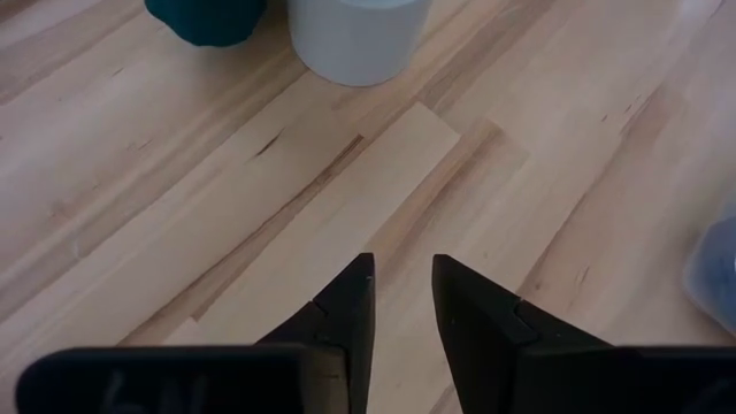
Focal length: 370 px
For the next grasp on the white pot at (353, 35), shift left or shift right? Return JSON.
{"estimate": "left"}
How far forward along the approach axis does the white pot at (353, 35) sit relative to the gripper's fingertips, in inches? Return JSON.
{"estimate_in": 5.6}
